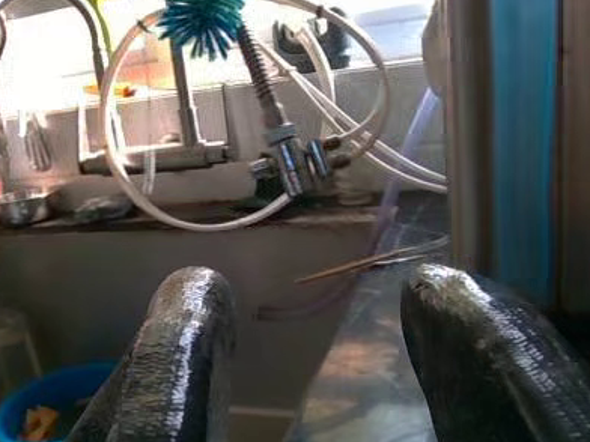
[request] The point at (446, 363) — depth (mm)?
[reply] About 83 mm from the camera.
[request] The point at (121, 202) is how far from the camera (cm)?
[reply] About 65.2 cm.
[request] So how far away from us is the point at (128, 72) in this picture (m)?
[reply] Depth: 0.643 m.
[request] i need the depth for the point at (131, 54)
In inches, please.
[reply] The depth is 25.1 in.
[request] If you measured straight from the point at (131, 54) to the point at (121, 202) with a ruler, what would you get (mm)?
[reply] It's about 159 mm.
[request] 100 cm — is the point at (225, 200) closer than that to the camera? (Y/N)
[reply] Y
